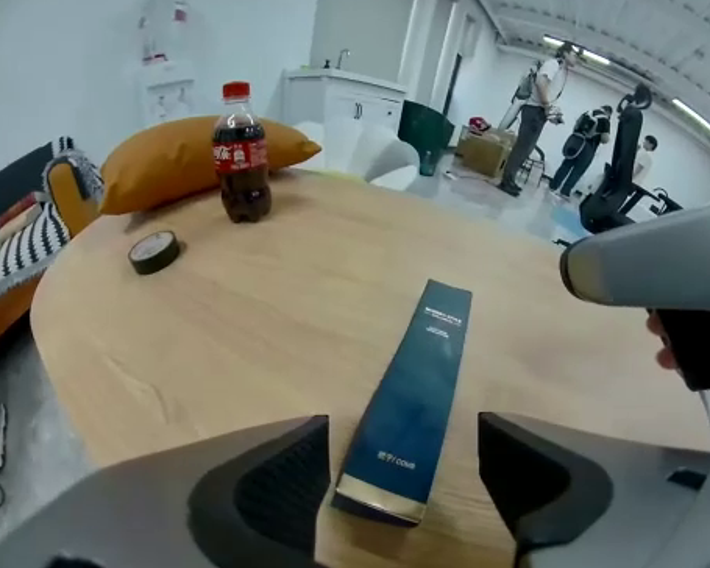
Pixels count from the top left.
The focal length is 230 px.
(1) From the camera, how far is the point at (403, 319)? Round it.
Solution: 7 inches
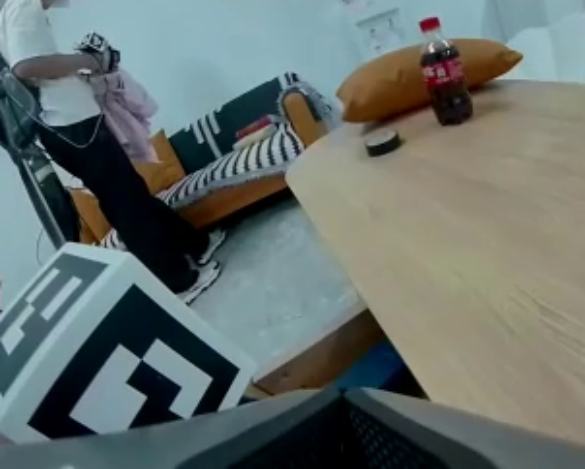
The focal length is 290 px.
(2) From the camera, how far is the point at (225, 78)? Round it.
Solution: 69 inches
